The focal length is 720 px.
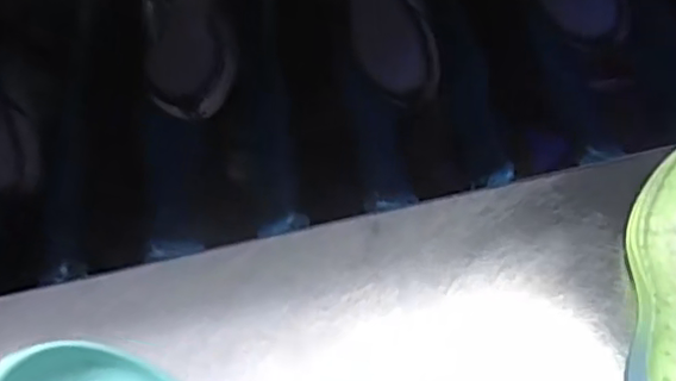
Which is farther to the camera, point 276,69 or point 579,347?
point 276,69

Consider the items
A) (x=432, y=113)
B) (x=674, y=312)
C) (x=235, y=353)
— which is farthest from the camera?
(x=432, y=113)

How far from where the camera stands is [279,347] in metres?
0.515

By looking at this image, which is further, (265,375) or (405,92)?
(405,92)

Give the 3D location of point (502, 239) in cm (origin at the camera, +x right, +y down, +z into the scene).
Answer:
(12.5, 3.7, 53.3)

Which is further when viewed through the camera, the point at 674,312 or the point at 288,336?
the point at 288,336

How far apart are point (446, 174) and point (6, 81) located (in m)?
0.414

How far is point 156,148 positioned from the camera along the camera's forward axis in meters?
0.647

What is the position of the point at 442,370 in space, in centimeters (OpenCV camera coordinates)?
(7.4, 12.7, 50.1)

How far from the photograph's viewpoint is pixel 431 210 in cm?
55.8

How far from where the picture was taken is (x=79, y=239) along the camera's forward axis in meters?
0.675

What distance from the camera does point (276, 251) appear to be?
56.0 centimetres

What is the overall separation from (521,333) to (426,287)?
76mm

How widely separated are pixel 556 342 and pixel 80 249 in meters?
0.423

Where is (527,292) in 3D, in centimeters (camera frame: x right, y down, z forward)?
(13.8, 7.4, 51.0)

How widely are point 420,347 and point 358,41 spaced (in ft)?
1.048

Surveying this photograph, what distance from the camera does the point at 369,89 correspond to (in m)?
0.682

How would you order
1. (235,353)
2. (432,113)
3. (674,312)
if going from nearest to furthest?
(674,312) < (235,353) < (432,113)

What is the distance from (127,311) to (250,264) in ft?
0.301

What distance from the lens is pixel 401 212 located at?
56.2 centimetres

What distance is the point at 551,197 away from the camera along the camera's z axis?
541mm

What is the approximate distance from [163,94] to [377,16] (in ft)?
0.698

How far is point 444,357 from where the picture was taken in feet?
1.651
